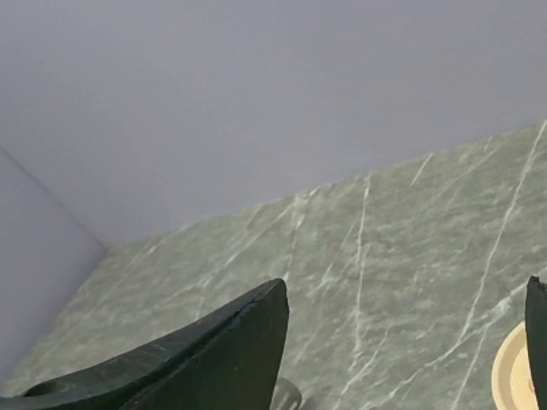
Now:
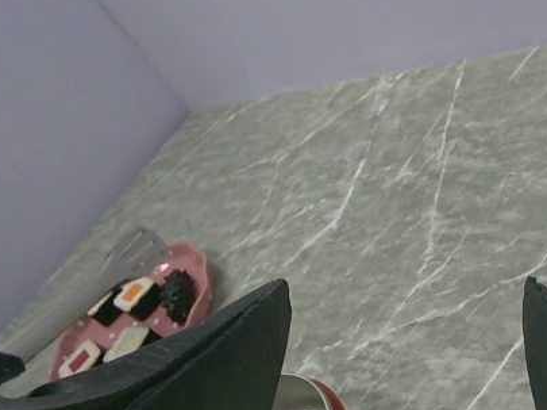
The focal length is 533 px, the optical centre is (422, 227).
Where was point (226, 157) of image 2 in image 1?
[149, 289]
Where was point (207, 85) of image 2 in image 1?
[124, 222]
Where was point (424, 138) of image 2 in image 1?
[341, 245]
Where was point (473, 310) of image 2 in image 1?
[403, 396]
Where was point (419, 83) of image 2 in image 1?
[331, 196]
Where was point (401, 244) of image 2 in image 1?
[331, 346]
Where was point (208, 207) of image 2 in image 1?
[134, 341]
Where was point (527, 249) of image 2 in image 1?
[444, 331]
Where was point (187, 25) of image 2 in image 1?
[101, 167]
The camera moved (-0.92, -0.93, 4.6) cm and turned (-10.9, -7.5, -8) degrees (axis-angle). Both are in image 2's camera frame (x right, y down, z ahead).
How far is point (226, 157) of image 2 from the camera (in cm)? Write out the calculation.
Same point in image 1: (149, 289)
Lens distortion: small
Without the rotation = (149, 289) rotated by (10.9, 7.5, 8) degrees = (233, 155)
Disparity in x = 233 - 226 = 7 px, too small to triangulate
Depth ≈ 74.9 cm
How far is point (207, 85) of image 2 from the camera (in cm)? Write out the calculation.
Same point in image 1: (124, 222)
Lens distortion: small
Without the rotation = (124, 222) rotated by (10.9, 7.5, 8) degrees = (214, 87)
Disparity in x = 214 - 207 = 7 px, too small to triangulate
Depth ≈ 88.8 cm
